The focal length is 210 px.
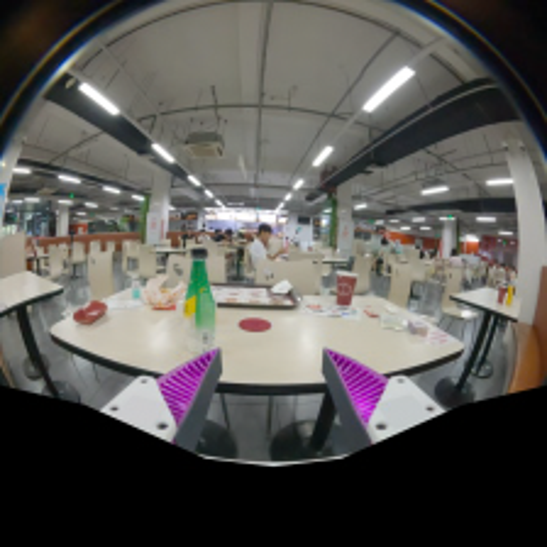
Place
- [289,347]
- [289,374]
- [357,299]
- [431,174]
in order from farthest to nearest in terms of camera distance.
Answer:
[431,174] > [357,299] > [289,347] > [289,374]

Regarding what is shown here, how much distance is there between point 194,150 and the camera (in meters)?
3.859

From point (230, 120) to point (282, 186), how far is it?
4.045 metres

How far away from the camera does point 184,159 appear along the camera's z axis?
5.269 metres

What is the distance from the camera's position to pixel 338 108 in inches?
115.36

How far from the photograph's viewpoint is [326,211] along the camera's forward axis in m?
7.763

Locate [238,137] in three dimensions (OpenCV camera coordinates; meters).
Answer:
(-0.907, -3.315, 4.456)

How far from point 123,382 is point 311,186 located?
26.846 feet

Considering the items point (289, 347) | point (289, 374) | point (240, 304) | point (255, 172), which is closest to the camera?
point (289, 374)

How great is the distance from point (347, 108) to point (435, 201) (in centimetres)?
573.9

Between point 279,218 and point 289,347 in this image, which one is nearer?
point 289,347

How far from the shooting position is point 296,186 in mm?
6703

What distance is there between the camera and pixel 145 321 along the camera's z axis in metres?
0.508

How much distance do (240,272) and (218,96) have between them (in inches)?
172.81

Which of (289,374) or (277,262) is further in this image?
(277,262)

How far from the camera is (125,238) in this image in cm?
623.8

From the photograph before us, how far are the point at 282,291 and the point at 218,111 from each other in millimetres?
4275

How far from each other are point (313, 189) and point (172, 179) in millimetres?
5374

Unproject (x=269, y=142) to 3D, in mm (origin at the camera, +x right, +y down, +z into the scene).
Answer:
(-125, -3218, 4609)

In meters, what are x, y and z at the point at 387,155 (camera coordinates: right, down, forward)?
(2.352, -2.458, 3.503)

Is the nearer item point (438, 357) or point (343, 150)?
point (438, 357)

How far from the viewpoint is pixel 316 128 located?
3.757m

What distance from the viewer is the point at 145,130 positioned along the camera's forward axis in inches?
100.34
